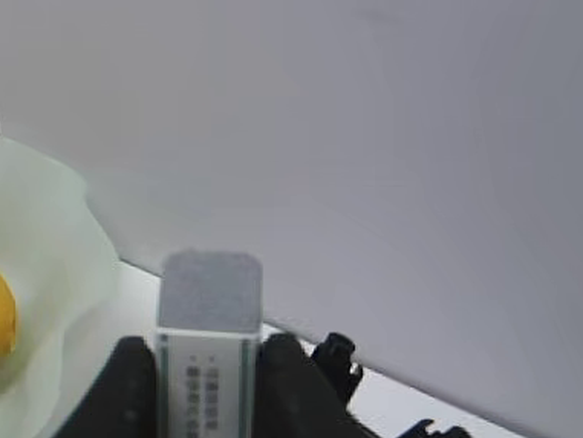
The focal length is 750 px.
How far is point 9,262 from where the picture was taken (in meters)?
0.356

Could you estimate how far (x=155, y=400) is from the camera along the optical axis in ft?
0.345

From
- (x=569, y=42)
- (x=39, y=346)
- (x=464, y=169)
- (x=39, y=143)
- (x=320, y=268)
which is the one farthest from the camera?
(x=39, y=143)

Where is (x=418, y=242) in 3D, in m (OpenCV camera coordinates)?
(0.048, 0.009, 0.294)

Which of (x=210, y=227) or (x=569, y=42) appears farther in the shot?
(x=210, y=227)

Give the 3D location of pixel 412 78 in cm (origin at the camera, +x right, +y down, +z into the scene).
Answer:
(4.0, -4.7, 25.7)

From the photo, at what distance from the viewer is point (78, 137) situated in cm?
34.7

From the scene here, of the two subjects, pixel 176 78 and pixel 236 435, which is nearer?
pixel 236 435

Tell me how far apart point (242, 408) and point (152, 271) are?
0.896ft

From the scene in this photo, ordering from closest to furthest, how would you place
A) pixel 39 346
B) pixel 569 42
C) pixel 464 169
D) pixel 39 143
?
1. pixel 569 42
2. pixel 464 169
3. pixel 39 346
4. pixel 39 143

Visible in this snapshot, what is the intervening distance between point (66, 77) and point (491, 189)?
18.7cm

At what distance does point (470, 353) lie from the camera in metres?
0.314

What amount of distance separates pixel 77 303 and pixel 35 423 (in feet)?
0.213

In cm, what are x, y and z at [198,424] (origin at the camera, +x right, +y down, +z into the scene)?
(-1.4, 3.1, 11.2)

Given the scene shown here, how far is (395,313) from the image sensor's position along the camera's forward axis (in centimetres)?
32.0

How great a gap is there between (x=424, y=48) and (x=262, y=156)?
8.3 centimetres

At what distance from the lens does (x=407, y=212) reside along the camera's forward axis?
28.8 cm

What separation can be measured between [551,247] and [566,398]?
72mm

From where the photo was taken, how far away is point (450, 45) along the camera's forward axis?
245 millimetres

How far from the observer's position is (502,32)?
0.237 metres

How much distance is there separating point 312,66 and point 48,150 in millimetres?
158

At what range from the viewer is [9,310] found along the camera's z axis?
30.5 cm
